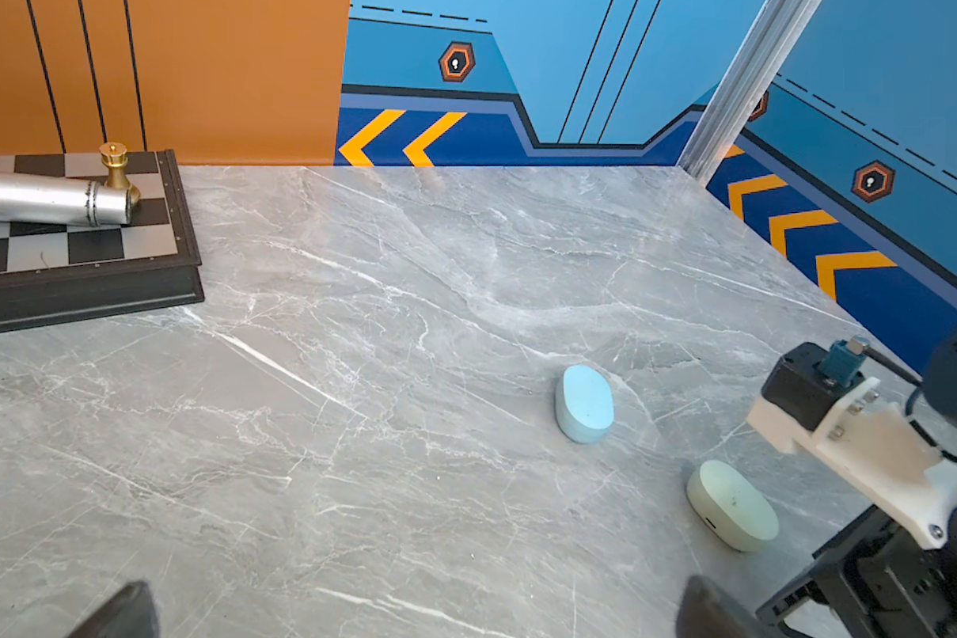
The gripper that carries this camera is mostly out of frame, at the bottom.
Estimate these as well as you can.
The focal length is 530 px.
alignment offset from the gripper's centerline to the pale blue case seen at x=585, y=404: Right by 12.6cm, then down by 16.0cm.
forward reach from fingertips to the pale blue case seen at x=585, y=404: 27.1cm.
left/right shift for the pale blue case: Right by 12.6cm.
